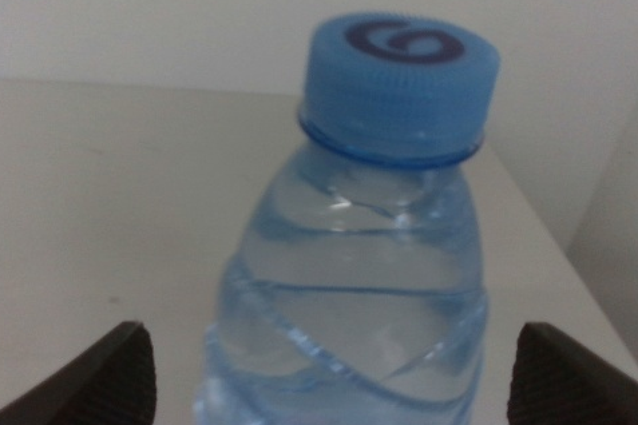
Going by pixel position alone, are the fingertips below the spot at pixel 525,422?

No.

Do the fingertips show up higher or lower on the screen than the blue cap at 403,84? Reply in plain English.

In the frame, the fingertips appear lower than the blue cap at 403,84.

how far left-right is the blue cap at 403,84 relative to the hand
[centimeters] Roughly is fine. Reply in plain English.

Roughly 7 cm to the right for the blue cap at 403,84.

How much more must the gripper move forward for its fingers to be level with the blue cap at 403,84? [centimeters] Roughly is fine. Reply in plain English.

35 cm ahead.

